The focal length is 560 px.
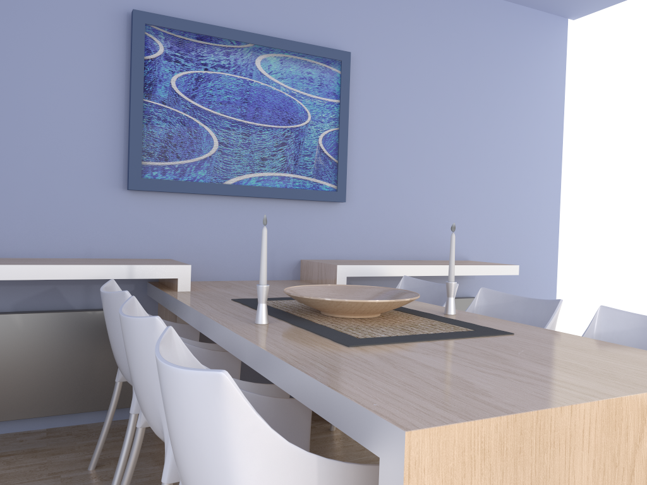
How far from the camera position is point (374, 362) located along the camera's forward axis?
4.30 feet

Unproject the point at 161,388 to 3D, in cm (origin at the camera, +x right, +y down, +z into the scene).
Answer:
(-31, 28, 108)

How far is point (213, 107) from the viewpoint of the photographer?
3.00m

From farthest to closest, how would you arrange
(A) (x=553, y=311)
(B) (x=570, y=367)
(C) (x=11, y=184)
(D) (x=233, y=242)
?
1. (D) (x=233, y=242)
2. (C) (x=11, y=184)
3. (A) (x=553, y=311)
4. (B) (x=570, y=367)

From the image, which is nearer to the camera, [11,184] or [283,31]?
[11,184]

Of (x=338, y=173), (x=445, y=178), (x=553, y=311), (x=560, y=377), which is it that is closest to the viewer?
(x=560, y=377)

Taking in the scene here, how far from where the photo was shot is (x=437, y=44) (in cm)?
374

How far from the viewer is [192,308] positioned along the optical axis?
2069mm

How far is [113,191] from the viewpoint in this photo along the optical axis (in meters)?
2.86

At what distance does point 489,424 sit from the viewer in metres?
0.94

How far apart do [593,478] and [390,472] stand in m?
0.44

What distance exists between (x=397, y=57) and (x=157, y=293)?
212 cm

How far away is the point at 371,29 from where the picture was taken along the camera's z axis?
11.5ft

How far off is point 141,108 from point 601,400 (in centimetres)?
249

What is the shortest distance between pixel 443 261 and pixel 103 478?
2327 millimetres

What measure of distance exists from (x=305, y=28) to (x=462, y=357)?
251 centimetres

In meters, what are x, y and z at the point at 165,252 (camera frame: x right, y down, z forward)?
(-0.84, 0.05, 2.99)

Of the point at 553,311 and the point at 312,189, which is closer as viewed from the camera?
the point at 553,311

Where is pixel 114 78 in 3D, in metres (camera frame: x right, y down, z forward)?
(-1.06, -0.83, 2.84)

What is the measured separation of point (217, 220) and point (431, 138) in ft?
5.13

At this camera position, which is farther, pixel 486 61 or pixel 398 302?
pixel 486 61

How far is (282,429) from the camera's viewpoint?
142cm

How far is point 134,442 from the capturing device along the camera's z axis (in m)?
1.81
